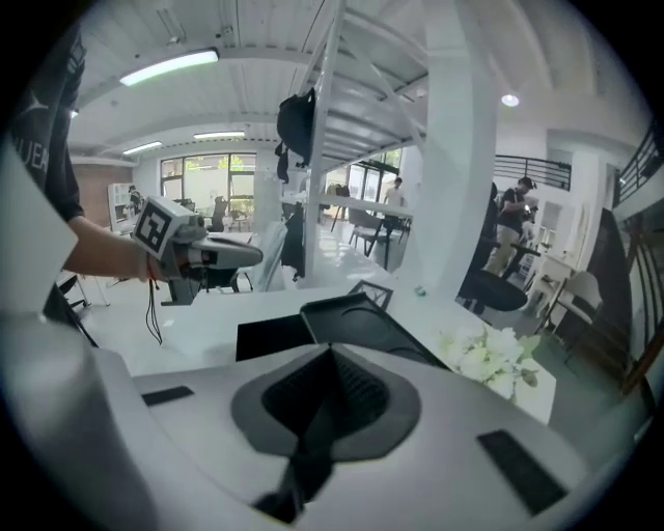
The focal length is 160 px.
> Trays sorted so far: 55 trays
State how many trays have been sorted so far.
55 trays have been sorted so far.
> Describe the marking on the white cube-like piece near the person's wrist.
It has a black-and-white square marker pattern on it.
> Let me know whether pixel 244,168 is farther from the camera than 8100 millimeters.
no
> Range to the spot at 357,324?
~245 millimeters
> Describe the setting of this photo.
It is a bright indoor workspace with white tables, chairs and large windows.
> How far away from the viewer does pixel 253,171 sit?
~3898 millimeters
> What's the camera's distance to pixel 198,287?
~202 millimeters
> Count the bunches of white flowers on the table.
There is one bunch of white flowers.
